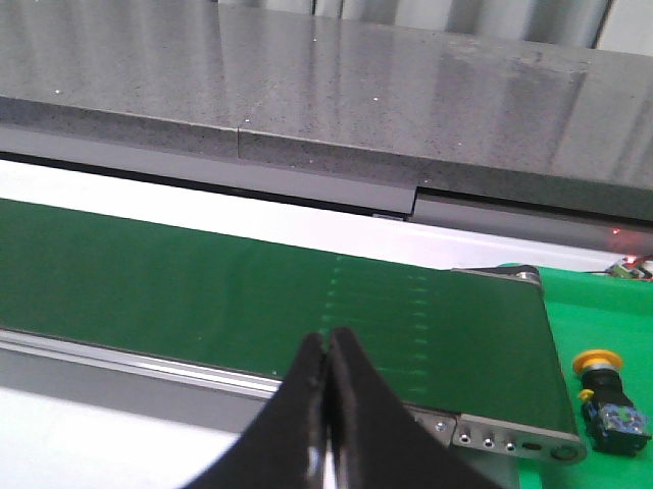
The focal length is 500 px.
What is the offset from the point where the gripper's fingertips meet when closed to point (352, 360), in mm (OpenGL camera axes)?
(3, 7, 20)

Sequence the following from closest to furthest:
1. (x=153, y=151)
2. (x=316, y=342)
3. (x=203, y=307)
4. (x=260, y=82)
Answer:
(x=316, y=342), (x=203, y=307), (x=153, y=151), (x=260, y=82)

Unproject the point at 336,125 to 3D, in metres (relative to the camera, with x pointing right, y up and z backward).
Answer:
(0.016, 0.134, -0.630)

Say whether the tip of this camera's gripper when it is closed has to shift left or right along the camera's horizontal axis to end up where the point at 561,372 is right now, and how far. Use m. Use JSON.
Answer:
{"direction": "right", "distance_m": 0.169}

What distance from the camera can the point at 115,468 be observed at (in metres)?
0.355

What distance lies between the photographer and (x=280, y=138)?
59.5 centimetres

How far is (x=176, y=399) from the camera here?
0.404m

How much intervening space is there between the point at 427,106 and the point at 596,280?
1.077 feet

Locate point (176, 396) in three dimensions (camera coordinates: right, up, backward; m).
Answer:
(-0.118, -0.132, -0.406)

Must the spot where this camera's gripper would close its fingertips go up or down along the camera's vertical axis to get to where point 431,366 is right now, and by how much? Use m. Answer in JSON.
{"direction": "down", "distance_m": 0.063}

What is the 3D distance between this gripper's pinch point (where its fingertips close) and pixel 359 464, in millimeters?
50

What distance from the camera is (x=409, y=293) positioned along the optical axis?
1.371 ft

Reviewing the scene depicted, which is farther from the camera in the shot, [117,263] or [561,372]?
[117,263]

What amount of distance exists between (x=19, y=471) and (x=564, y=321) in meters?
0.478

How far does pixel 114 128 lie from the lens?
0.628 m

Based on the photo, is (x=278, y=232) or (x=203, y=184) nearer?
(x=278, y=232)

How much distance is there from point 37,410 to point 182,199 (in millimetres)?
317

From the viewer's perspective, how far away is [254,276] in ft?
1.387

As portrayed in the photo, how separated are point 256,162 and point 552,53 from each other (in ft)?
2.317

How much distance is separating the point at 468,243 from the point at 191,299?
350 mm

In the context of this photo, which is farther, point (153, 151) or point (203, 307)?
point (153, 151)

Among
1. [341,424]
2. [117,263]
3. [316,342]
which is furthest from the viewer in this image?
[117,263]

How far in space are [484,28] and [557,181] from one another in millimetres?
685

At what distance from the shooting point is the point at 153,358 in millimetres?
350

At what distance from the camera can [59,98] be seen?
0.633 meters

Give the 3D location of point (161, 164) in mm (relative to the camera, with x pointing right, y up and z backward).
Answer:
(-211, 89, -658)

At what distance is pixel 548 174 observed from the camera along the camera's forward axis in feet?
1.838
